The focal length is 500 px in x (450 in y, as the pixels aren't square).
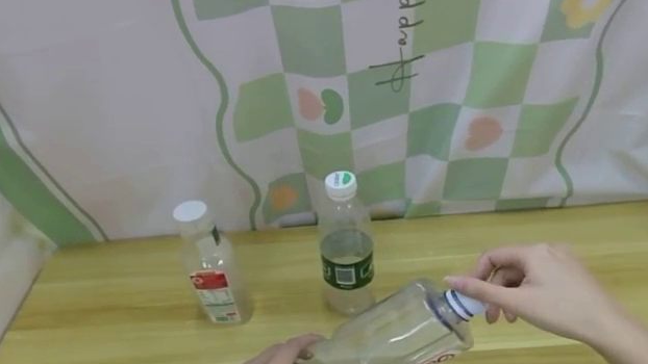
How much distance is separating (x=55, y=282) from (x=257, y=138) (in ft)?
1.32

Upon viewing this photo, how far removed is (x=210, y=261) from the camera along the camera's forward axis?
1.919 feet

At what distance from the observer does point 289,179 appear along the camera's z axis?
2.467 feet

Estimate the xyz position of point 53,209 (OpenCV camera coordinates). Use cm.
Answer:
(-40.2, 4.7, 73.8)

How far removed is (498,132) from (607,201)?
10.11 inches

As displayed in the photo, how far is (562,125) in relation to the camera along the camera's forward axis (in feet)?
2.24

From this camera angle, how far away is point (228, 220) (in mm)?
791

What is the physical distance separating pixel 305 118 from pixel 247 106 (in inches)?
3.01

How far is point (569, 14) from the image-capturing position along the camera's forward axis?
57.5 centimetres

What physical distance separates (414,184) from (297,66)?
0.885 feet

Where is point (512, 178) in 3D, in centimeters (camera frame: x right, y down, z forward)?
(27.3, -0.4, 72.6)

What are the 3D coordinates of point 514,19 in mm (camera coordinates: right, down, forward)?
(215, -201, 591)

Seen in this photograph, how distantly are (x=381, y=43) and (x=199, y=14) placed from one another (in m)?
0.21

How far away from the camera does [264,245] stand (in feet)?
2.57

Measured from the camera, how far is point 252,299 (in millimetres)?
685

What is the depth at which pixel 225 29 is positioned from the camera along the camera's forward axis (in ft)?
1.92

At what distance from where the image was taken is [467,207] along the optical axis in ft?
2.58

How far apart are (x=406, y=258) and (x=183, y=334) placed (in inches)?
13.31
